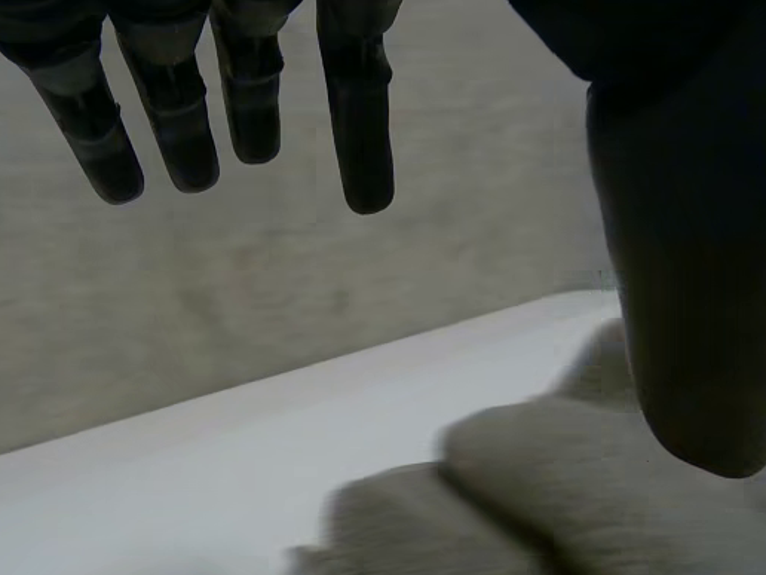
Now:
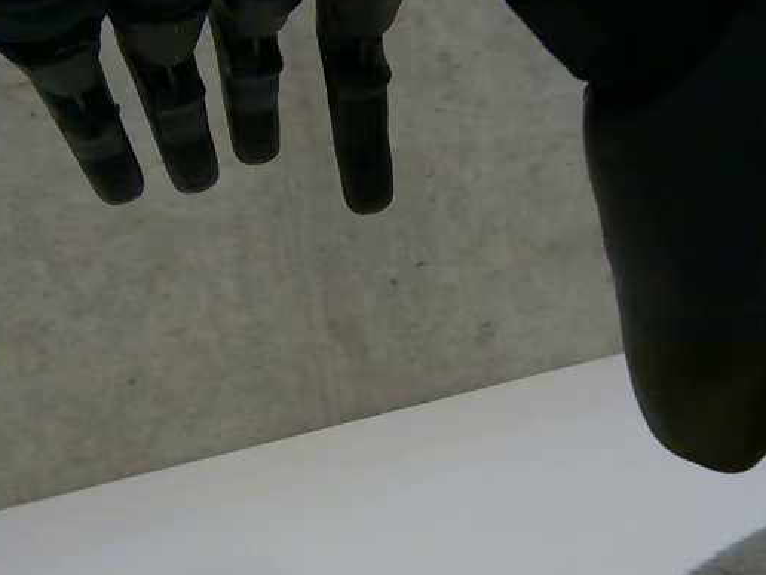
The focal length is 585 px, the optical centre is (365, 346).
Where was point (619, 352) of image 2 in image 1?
[463, 320]
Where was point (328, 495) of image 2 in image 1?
[188, 457]
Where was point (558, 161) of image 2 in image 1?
[402, 138]
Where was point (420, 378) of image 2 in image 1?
[278, 348]
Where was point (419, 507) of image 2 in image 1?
[283, 456]
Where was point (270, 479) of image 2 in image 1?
[123, 451]
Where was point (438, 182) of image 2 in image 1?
[289, 151]
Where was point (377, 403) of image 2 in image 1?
[235, 375]
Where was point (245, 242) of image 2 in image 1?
[84, 206]
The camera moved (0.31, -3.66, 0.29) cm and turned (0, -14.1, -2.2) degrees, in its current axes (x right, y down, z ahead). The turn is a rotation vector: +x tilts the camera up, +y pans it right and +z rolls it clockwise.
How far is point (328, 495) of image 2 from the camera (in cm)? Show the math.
Match in image 1: (188, 457)
Lens distortion: small
Without the rotation = (188, 457) rotated by (0, 14.1, 2.2) degrees = (333, 448)
Disparity in y = 448 - 495 = -47 px
Pixels from centre = 448 - 346 = 102 px
Depth = (focal length * move down - pixels from centre * move ahead) / disparity = (585 * (-3.66) - 102 * 0.29) / (-47) = (-2141.1 - 29.58) / (-47) = -2170.68 / (-47) = 46.2 cm
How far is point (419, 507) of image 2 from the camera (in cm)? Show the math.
Match in image 1: (283, 456)
Lens distortion: small
Without the rotation = (283, 456) rotated by (0, 14.1, 2.2) degrees = (424, 455)
Disparity in y = 455 - 507 = -52 px
Pixels from centre = 455 - 346 = 109 px
Depth = (focal length * move down - pixels from centre * move ahead) / disparity = (585 * (-3.66) - 109 * 0.29) / (-52) = (-2141.1 - 31.61) / (-52) = -2172.71 / (-52) = 41.8 cm
